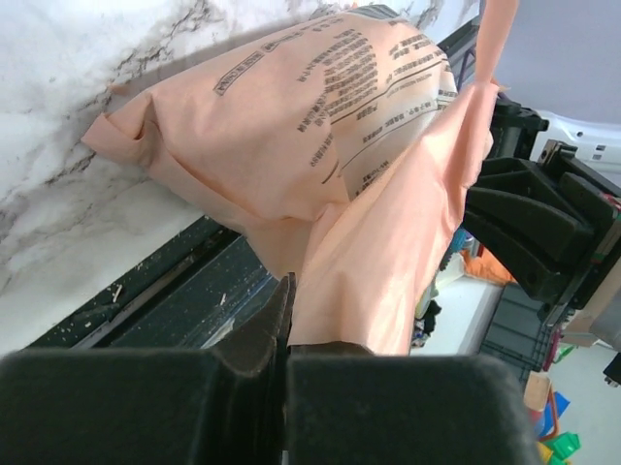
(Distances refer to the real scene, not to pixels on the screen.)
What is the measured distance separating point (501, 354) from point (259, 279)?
2.47m

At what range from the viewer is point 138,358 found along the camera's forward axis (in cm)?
3.4

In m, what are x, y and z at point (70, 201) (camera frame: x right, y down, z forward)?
(-0.115, -0.017, 0.178)

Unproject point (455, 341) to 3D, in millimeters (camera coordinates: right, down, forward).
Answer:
(955, 700, 2536)

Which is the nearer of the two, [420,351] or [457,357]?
[457,357]

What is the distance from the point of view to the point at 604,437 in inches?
79.80

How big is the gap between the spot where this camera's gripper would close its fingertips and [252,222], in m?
0.06

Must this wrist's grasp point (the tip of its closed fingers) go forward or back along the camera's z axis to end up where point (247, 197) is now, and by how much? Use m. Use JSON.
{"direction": "forward", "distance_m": 0.031}

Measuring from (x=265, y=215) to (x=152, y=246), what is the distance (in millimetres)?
87

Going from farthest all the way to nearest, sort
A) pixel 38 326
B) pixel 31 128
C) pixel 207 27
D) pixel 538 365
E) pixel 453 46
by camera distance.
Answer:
pixel 538 365, pixel 453 46, pixel 207 27, pixel 38 326, pixel 31 128

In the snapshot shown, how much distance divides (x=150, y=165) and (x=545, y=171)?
0.24 meters

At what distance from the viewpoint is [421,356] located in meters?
0.03

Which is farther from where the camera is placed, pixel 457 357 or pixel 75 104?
pixel 75 104

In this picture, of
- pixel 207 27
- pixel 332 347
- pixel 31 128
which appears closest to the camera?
pixel 332 347

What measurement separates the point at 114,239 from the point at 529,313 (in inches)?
112.15

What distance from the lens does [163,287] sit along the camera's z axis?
0.25m

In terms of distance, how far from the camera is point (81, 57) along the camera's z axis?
0.16m

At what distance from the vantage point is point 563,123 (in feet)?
1.43

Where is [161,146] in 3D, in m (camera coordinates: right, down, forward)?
(-0.072, -0.043, 0.178)

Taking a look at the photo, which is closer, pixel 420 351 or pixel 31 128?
pixel 31 128

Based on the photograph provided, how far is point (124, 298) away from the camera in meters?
0.23

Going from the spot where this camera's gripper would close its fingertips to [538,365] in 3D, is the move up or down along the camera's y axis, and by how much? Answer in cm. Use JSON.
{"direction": "down", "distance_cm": 75.5}

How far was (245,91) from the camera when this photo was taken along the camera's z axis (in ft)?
0.54

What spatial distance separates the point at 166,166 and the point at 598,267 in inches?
8.80

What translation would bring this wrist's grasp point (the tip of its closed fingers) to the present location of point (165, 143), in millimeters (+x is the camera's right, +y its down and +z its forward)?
(-61, -62, 24)

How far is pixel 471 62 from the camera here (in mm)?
663

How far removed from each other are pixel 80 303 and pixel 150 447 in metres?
0.20
